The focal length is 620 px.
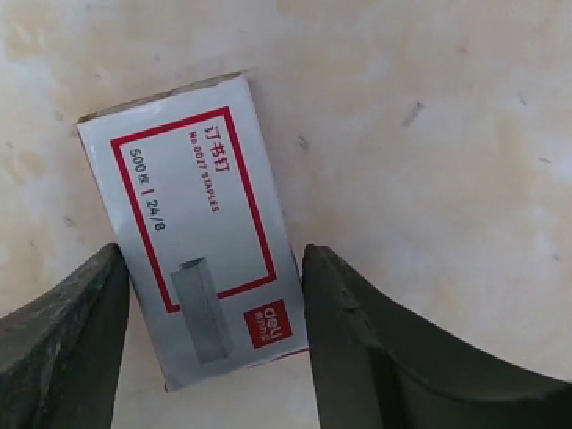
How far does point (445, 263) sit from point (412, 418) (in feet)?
0.368

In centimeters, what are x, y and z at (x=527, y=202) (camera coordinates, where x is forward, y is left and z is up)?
(17.9, -6.8, 0.4)

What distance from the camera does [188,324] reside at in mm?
142

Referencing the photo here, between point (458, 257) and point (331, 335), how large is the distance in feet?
0.248

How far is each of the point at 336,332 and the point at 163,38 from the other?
77 mm

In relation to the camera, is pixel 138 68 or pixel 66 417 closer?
pixel 66 417

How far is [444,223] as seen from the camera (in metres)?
0.173

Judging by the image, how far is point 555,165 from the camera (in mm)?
179

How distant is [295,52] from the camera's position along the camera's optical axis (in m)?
0.148

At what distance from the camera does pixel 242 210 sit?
0.138 meters

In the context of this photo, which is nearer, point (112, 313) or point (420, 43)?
point (112, 313)

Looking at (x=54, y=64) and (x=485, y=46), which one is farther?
(x=485, y=46)

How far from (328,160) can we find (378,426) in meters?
0.086

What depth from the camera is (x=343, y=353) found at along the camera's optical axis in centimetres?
10.4

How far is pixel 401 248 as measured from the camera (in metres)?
0.172

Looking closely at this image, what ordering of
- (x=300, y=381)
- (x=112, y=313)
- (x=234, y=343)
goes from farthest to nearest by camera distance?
1. (x=300, y=381)
2. (x=234, y=343)
3. (x=112, y=313)

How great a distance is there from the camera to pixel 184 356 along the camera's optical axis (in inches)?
5.67

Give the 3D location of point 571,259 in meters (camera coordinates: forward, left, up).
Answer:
(0.189, -0.084, -0.013)

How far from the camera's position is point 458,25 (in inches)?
6.23

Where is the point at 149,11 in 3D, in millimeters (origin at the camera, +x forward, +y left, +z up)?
(136, 31, 46)

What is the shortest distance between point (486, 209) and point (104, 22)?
0.113m

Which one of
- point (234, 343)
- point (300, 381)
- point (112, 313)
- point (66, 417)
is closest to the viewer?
point (66, 417)

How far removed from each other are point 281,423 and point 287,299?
4.9 cm
